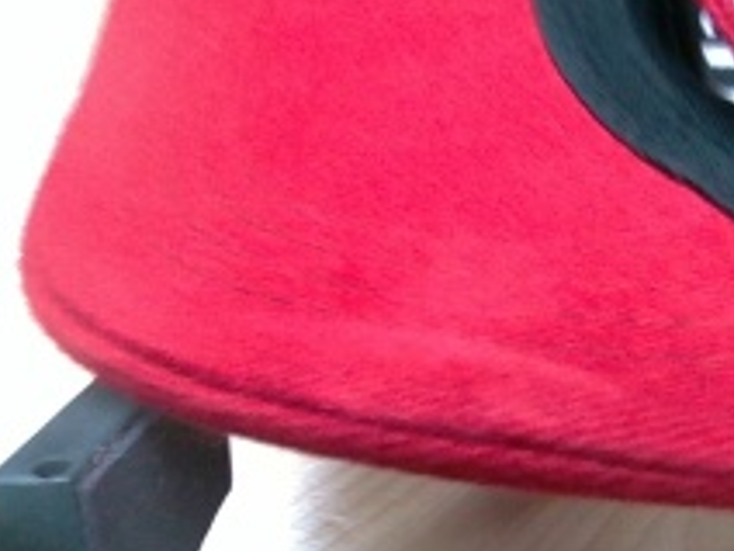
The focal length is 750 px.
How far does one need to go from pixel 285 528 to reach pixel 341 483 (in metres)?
0.015

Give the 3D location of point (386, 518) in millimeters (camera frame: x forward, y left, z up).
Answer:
(155, -4, -51)

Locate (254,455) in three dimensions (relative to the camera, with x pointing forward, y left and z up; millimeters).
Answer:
(170, 25, -41)

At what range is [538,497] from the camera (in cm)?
15.2

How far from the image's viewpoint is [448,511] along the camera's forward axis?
0.504ft

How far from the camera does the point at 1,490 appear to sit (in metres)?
0.067

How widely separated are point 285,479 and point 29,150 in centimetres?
15.8

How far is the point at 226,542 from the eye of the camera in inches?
6.18

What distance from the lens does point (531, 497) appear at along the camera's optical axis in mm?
153

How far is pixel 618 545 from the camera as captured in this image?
0.143 meters

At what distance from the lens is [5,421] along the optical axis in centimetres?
18.7

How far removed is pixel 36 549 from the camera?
68mm

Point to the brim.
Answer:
(476,313)
